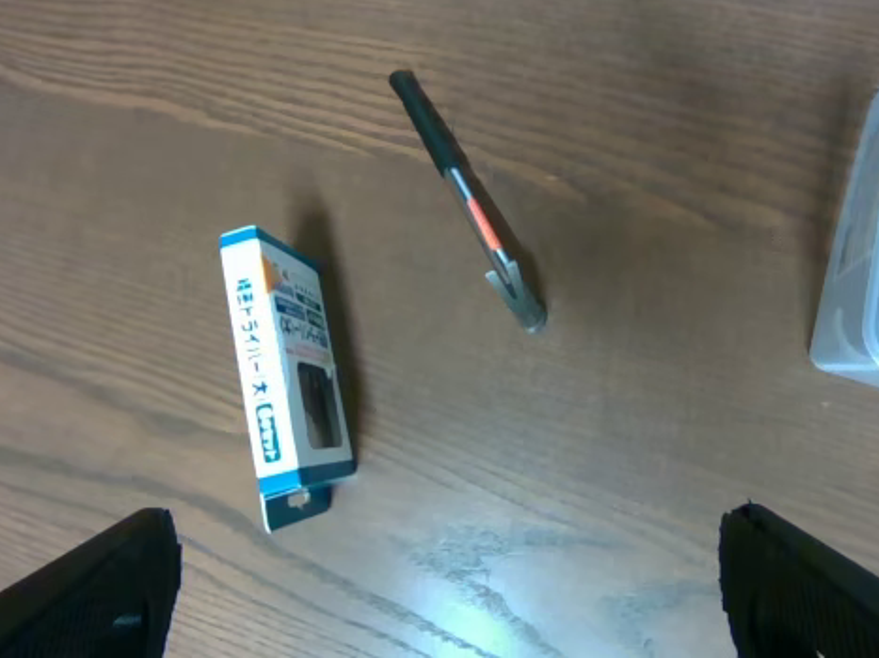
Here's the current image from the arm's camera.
fingers to the blue-white box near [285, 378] forward along the tool axis	18.0 cm
left/right shift for the blue-white box	left 8.7 cm
